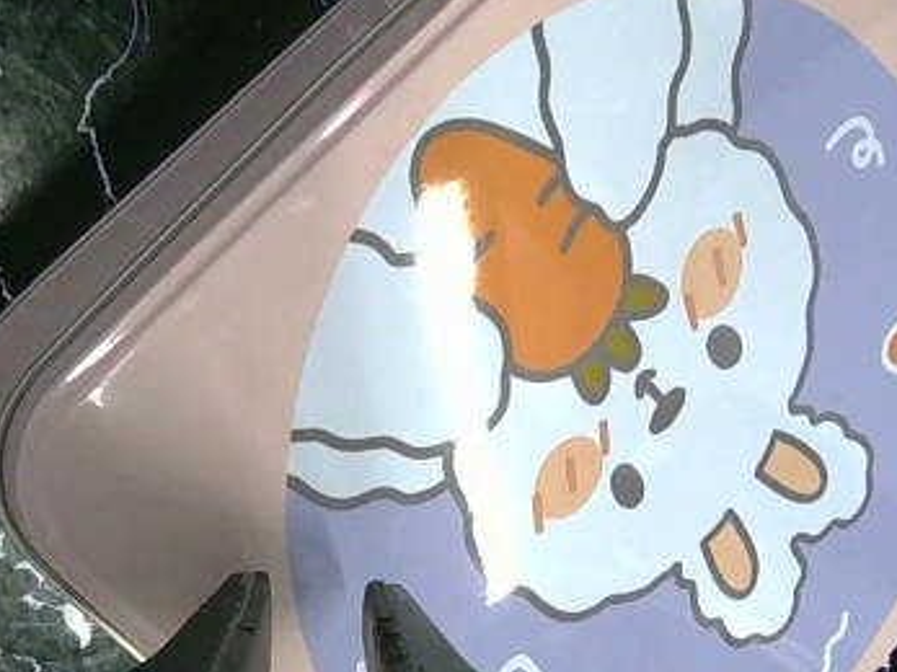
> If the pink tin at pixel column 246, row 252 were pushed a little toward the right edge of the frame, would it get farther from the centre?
no
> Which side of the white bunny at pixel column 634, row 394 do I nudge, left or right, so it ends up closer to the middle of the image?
right
